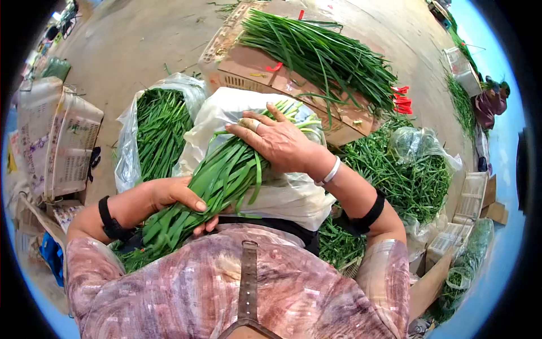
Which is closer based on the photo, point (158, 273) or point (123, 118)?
point (158, 273)

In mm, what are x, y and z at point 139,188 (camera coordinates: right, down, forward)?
(-197, 27, 217)

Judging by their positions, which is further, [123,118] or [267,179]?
[123,118]

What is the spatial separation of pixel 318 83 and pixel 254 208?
0.350m

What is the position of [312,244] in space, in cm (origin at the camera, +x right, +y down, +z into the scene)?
(11.1, 17.6, 38.2)

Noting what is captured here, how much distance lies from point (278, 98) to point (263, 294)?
0.371m

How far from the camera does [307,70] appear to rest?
38.8 centimetres

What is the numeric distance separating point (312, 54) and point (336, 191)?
1.129 ft

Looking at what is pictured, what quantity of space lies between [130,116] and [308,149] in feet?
2.353

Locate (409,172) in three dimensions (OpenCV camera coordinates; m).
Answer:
(0.663, 0.003, 0.597)

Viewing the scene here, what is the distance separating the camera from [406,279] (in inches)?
5.64

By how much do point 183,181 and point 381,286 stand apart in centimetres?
32.0

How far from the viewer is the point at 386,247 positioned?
19.8cm

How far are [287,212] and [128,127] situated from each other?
2.272 feet

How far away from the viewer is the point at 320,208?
396 millimetres

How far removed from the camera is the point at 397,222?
0.225 m

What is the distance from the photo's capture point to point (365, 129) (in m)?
0.413

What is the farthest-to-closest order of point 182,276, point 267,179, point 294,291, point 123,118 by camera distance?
1. point 123,118
2. point 267,179
3. point 294,291
4. point 182,276

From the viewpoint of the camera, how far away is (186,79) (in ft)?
1.993

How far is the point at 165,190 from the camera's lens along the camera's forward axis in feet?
0.718

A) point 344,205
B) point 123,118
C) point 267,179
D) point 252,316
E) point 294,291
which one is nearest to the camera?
point 252,316

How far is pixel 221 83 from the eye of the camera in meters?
0.481

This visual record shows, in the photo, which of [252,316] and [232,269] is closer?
[252,316]
